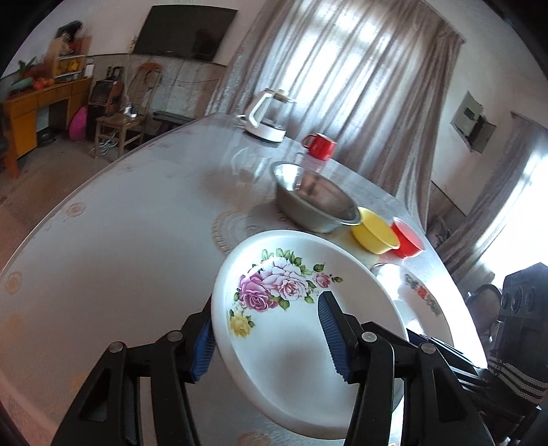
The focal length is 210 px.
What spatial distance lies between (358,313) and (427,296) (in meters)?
0.23

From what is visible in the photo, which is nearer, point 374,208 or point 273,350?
point 273,350

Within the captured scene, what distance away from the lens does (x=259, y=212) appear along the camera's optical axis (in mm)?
298

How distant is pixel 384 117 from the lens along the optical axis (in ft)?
4.55

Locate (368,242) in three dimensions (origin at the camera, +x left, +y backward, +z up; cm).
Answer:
(-17.1, -34.5, -0.5)

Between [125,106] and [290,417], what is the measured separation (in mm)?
2335

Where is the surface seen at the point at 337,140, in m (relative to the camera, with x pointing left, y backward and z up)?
(-0.583, -1.658, 0.881)

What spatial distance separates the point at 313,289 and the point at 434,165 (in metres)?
2.57

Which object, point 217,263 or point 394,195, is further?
point 394,195

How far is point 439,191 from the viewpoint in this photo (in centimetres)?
194.2

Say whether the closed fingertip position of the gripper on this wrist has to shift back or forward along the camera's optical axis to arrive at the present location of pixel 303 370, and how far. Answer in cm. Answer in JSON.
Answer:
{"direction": "back", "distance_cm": 2.1}

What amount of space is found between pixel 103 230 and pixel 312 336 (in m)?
0.21

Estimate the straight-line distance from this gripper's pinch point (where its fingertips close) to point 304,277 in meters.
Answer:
0.03

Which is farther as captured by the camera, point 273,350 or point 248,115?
point 248,115

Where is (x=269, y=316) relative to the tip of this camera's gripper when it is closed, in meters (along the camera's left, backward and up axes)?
(0.001, 0.009, -0.011)

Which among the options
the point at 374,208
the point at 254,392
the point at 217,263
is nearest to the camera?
the point at 254,392

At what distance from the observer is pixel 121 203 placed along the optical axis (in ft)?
0.65

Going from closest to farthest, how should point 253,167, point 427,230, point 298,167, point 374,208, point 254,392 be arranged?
point 254,392 → point 298,167 → point 253,167 → point 374,208 → point 427,230

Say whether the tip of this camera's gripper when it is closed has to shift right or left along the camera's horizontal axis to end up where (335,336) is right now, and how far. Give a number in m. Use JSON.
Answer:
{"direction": "right", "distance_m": 0.028}

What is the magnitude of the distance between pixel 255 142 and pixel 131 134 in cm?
184.7

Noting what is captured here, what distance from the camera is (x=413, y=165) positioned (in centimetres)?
155.7

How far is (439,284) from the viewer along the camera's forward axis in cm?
42.4

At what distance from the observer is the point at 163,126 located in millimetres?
1514

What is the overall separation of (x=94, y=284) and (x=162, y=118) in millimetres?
1896

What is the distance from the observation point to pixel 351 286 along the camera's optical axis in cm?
16.0

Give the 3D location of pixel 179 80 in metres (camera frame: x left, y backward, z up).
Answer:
(0.864, -1.410, 1.488)

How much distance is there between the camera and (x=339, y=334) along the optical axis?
7.8 cm
